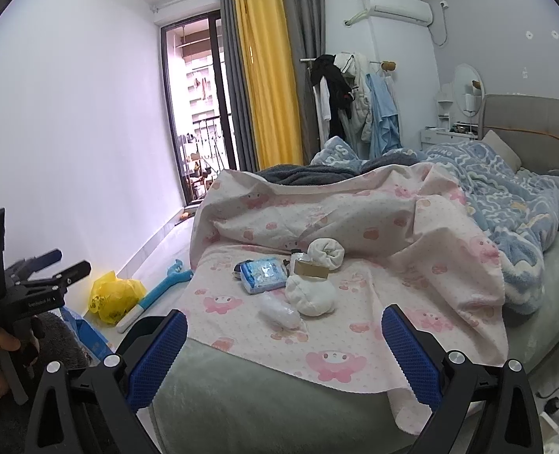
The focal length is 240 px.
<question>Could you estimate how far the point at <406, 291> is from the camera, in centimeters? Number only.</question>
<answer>34.7</answer>
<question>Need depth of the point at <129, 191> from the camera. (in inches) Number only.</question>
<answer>60.4</answer>
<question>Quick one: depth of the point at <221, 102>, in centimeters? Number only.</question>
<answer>223.0</answer>
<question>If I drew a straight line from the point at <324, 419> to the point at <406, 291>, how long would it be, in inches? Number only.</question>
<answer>9.5</answer>
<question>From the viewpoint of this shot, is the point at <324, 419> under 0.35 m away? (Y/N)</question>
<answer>Y.</answer>
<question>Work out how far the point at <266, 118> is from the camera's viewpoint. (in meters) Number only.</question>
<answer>2.006</answer>
